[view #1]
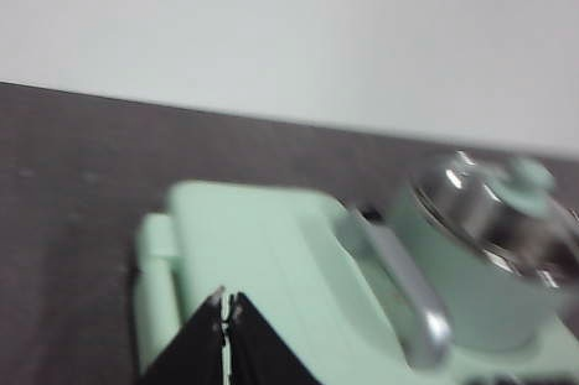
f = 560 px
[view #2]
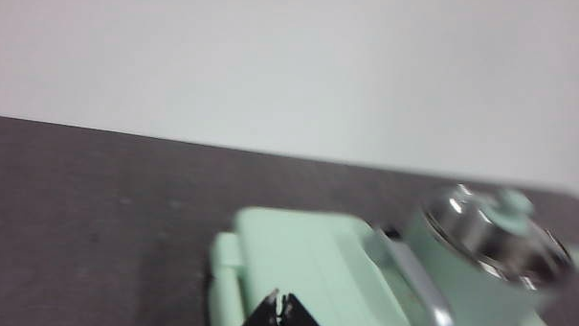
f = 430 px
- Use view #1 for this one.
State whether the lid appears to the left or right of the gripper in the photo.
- right
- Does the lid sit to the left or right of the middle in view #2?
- right
